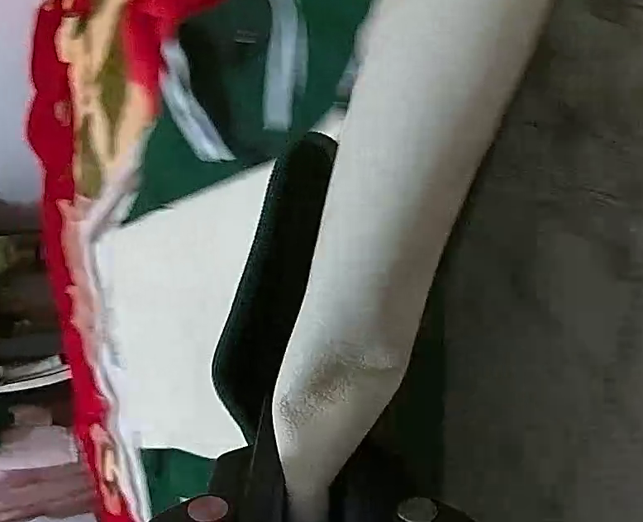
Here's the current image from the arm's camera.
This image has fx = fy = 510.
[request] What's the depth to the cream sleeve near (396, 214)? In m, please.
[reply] 0.079m
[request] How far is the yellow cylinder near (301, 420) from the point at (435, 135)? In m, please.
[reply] Can't see any yellow cylinder
